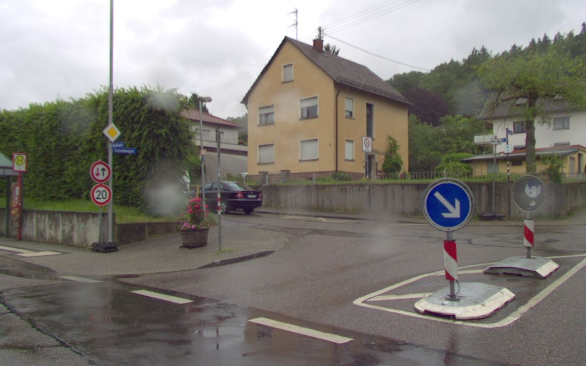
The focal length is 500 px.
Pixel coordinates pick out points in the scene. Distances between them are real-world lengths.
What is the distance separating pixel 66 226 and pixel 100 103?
4.77 meters

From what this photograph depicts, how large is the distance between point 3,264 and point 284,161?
23.2 metres

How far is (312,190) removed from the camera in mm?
23183

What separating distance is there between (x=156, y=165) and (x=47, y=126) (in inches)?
284

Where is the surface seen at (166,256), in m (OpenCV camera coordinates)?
(-3.15, 1.79, 12.56)

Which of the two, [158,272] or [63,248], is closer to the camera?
[158,272]

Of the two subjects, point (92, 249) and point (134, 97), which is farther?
point (134, 97)

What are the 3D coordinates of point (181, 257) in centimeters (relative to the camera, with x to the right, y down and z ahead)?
(-269, 175, 1217)

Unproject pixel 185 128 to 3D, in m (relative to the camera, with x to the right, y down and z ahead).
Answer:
(-3.55, -1.74, 16.72)

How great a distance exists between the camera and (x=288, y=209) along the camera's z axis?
2410 centimetres

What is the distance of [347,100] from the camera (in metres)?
33.6

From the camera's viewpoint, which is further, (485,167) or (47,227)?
(485,167)

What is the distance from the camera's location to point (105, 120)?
670 inches

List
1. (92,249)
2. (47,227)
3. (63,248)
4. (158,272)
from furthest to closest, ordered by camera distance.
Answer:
1. (47,227)
2. (63,248)
3. (92,249)
4. (158,272)

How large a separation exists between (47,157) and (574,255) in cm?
2086

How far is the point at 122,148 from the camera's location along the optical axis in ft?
47.3

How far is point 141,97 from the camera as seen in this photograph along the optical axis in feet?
52.9

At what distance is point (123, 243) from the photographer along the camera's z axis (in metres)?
14.6

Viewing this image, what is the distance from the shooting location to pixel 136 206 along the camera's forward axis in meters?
17.2

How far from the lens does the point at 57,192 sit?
21.4 metres

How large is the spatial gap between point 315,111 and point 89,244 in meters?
24.5

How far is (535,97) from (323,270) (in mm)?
18158

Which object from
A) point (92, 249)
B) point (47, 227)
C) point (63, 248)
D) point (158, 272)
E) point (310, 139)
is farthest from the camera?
point (310, 139)
